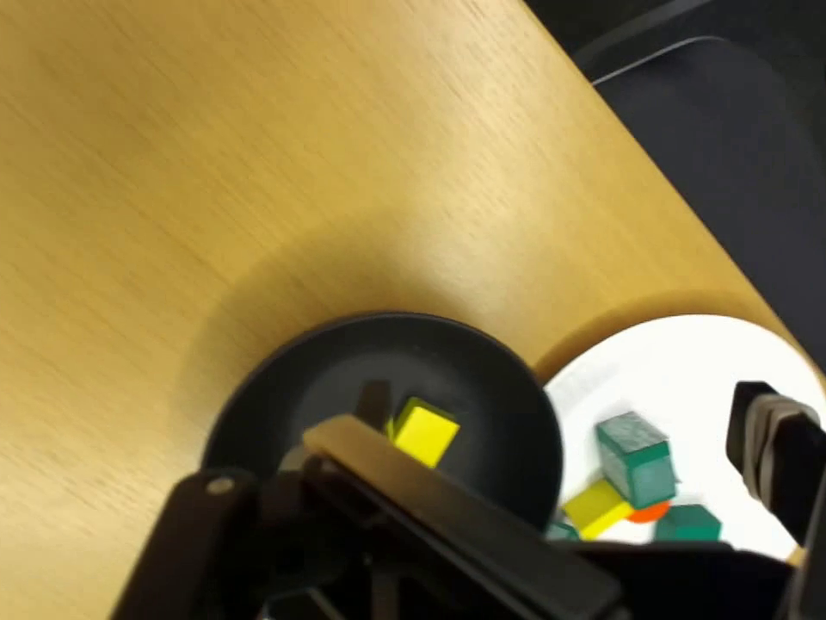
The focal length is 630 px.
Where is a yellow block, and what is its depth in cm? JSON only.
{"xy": [596, 509], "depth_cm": 38.0}
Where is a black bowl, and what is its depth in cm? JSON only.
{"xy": [443, 362], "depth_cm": 33.9}
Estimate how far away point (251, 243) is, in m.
0.316
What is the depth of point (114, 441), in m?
0.330
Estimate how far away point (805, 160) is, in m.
0.622
